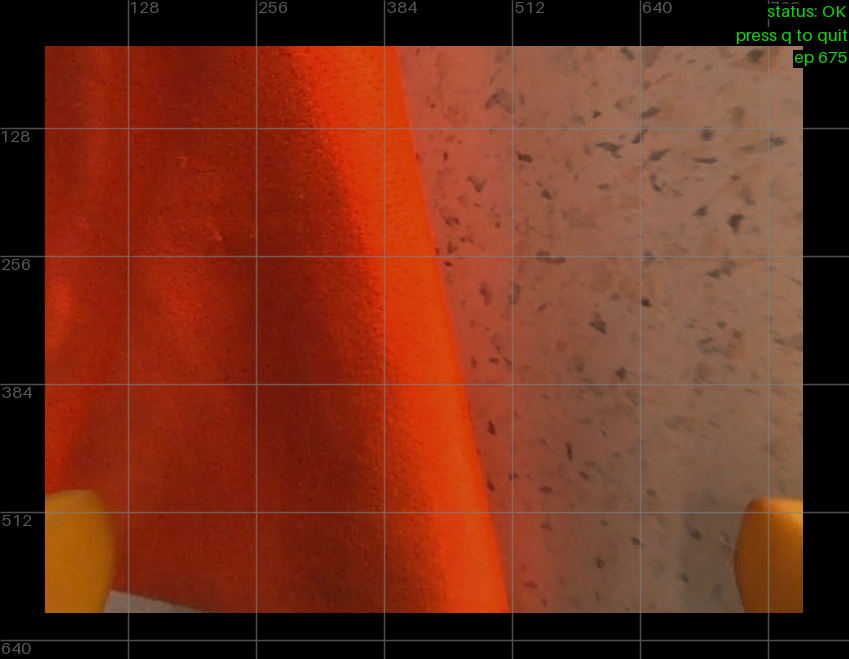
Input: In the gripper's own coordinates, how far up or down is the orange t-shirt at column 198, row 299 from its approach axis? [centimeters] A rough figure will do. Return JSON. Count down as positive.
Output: {"down_cm": -1}
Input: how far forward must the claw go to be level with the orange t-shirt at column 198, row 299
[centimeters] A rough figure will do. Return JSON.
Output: {"estimate_cm": 5}
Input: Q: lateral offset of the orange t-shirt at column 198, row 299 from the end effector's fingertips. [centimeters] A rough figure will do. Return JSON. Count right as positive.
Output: {"right_cm": -4}
